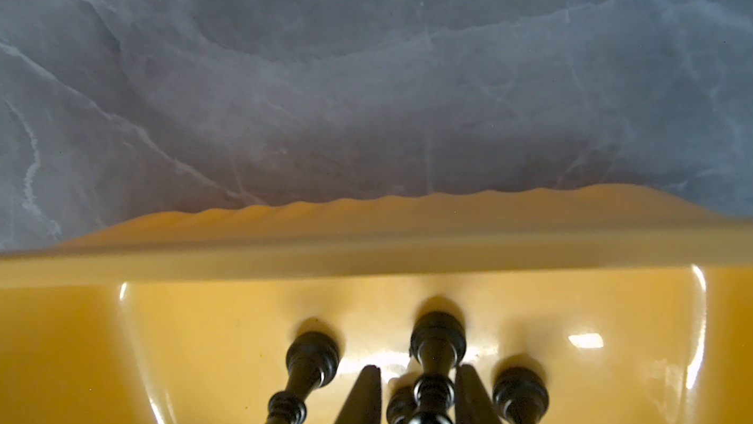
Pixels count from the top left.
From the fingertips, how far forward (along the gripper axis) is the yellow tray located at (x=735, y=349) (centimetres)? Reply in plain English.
Approx. 1.5 cm.
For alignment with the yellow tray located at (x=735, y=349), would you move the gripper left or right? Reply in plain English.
Right for the yellow tray located at (x=735, y=349).
